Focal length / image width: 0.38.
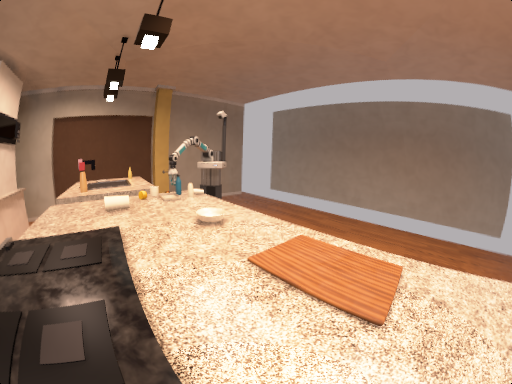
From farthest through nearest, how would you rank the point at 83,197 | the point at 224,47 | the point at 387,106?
the point at 387,106, the point at 224,47, the point at 83,197

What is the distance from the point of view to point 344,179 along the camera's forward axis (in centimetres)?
562.1

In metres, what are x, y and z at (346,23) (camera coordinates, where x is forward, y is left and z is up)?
(1.604, -1.166, 2.172)

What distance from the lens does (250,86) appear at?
4501 mm

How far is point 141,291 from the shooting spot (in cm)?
45.0

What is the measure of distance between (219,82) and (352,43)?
323.5 centimetres

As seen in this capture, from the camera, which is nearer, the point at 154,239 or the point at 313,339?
the point at 313,339

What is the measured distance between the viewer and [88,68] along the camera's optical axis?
2185 mm

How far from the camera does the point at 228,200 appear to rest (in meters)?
5.74

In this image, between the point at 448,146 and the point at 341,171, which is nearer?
the point at 448,146

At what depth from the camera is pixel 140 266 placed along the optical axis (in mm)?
577

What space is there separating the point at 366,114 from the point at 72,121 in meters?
8.02

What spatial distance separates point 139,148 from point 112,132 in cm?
88.7

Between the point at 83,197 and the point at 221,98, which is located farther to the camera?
the point at 221,98

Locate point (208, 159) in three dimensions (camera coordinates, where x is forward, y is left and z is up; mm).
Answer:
(2407, 613, 419)

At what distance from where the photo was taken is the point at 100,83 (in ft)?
9.89

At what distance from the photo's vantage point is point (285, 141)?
7206 millimetres

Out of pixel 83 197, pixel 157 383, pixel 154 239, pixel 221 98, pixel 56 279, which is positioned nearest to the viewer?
pixel 157 383

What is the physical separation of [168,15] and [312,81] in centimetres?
338.2

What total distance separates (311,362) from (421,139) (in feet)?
18.92

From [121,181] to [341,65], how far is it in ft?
14.56

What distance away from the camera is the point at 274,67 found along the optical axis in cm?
331.5

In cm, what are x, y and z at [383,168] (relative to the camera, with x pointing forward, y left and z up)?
(464.1, -364.3, 67.1)
